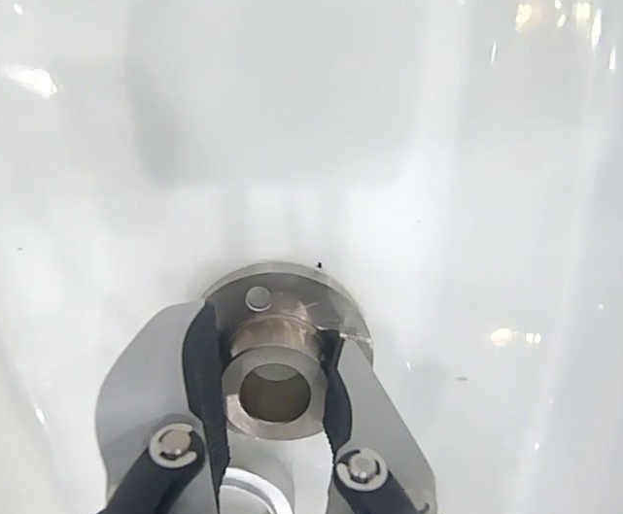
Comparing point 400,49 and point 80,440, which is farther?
point 80,440

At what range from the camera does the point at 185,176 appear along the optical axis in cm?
12.8

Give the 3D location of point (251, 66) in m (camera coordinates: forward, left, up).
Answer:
(0.121, 0.015, 0.045)

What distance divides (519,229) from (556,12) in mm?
50

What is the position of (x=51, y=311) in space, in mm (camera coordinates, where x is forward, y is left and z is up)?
(138, 81, -16)

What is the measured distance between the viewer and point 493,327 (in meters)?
0.142

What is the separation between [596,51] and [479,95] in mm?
27

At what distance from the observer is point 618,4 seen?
11.8 cm

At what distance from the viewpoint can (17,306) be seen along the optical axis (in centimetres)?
13.8

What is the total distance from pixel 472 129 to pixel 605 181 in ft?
0.124

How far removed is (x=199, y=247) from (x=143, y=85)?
4.2 cm

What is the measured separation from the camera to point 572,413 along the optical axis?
0.152 metres

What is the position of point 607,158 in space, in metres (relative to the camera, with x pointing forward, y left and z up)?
(0.128, -0.074, 0.024)

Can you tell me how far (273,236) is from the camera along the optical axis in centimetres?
13.3

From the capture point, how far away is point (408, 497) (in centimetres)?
7.9

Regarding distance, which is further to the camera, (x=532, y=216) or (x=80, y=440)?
(x=80, y=440)

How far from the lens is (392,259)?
13.5 cm

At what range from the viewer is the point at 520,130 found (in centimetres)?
12.6

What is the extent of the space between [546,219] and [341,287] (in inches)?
2.23

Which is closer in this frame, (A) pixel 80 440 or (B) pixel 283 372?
(B) pixel 283 372
